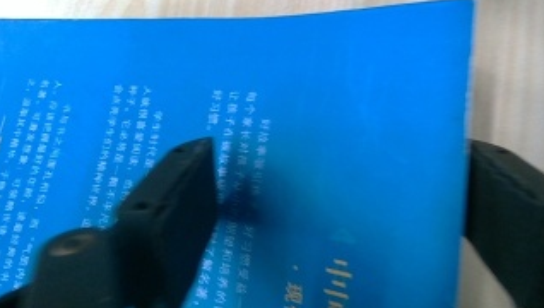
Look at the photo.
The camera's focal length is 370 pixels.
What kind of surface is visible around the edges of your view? A light, wood-grain surface
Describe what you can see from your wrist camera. A bright blue item that looks like a book or booklet fills most of the view, with columns of small white Chinese text and some larger gold characters near the bottom. It rests on a pale wood-grain surface. Dark, blurry gripper fingers reach in from the lower left and the right.
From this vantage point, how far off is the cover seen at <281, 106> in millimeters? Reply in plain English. The cover seen at <281, 106> sits about 91 mm away.
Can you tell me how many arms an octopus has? An octopus has eight arms.
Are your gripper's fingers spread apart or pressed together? Spread apart
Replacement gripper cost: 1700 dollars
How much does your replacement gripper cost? The replacement gripper costs 1700 dollars.
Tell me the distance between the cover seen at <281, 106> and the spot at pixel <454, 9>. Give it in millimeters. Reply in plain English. Looks like 45 mm.
